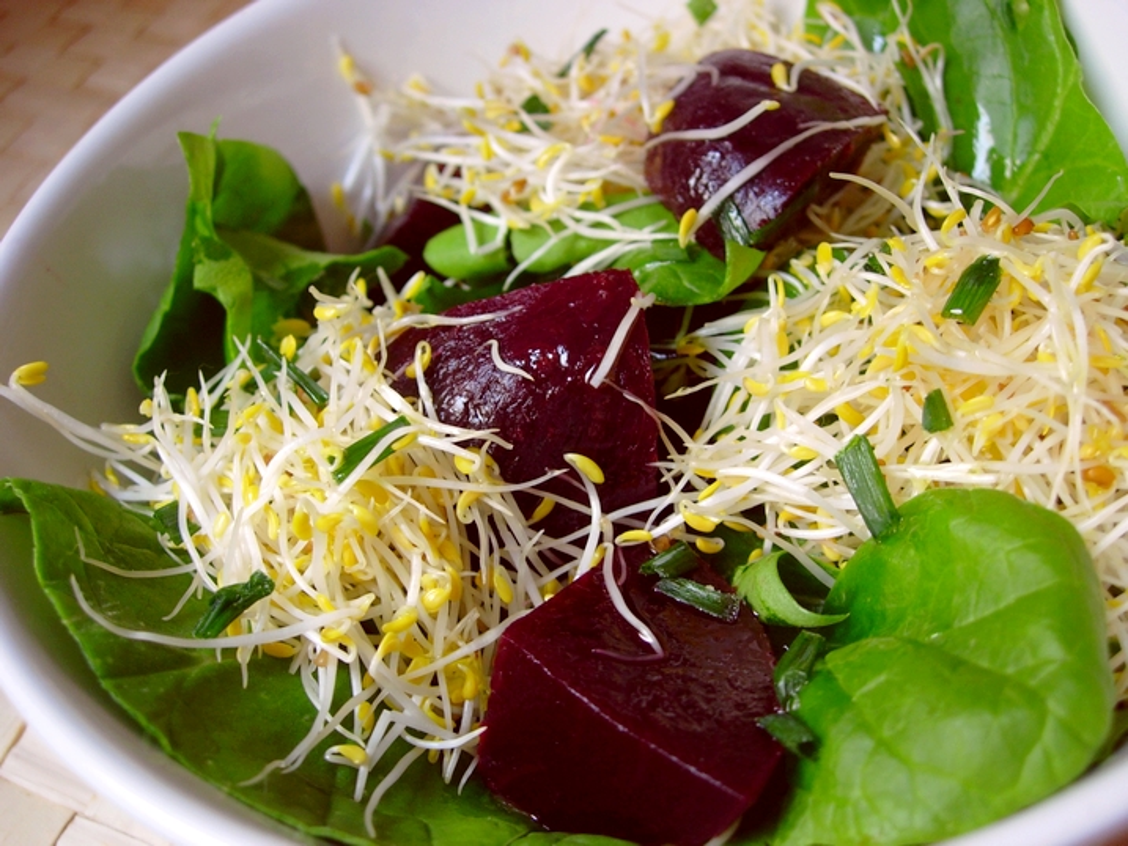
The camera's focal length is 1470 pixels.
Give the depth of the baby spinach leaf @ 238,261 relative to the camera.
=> That's 230 millimetres.
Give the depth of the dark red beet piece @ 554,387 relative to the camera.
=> That's 196 millimetres.
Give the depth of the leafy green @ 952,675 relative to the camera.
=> That's 164 millimetres.
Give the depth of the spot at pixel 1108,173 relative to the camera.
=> That's 214 millimetres.
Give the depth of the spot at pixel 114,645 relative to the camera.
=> That's 177 millimetres.
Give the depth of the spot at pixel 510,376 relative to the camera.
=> That's 196 millimetres.
